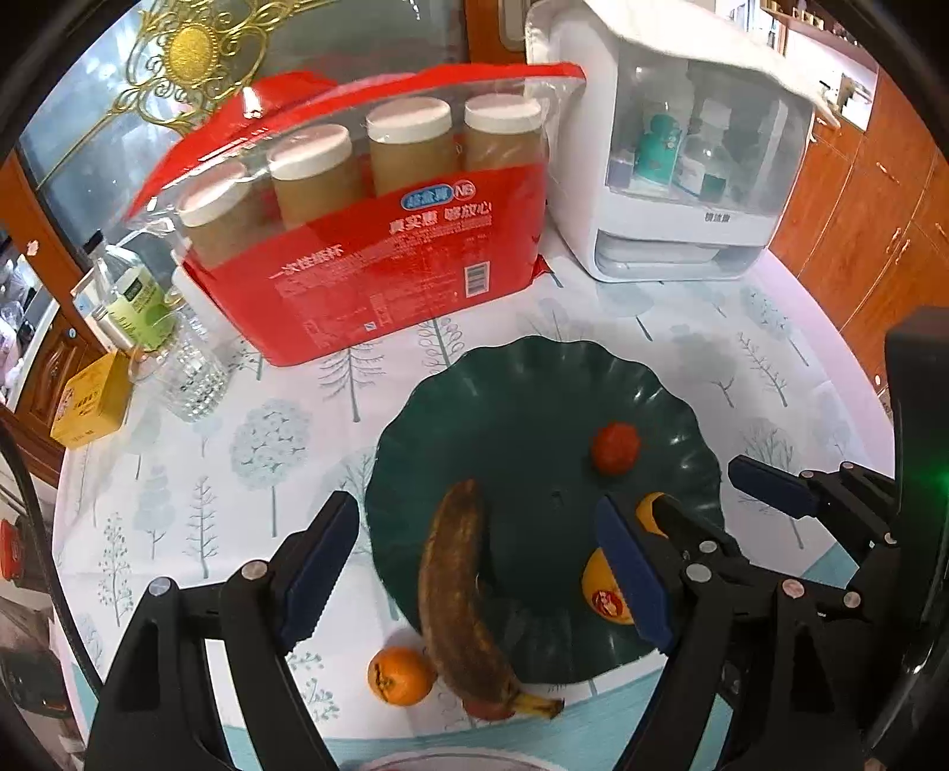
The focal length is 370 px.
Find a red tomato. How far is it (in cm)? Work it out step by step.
Pixel: (614, 451)
Opposite edges: (615, 421), (615, 475)
Span in the image = 475 - 421 = 54 px
True span ≈ 3.6 cm
Distance = focal length × true span / span in the image = 370 × 3.6 / 54 = 24.7 cm
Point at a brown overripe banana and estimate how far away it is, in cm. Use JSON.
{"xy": [466, 657], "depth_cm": 15.0}
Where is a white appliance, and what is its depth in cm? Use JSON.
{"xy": [677, 153], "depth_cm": 25.1}
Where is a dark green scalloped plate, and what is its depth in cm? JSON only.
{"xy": [512, 419], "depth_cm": 26.8}
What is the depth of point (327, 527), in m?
0.094
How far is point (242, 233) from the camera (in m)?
0.182
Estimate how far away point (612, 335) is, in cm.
31.2
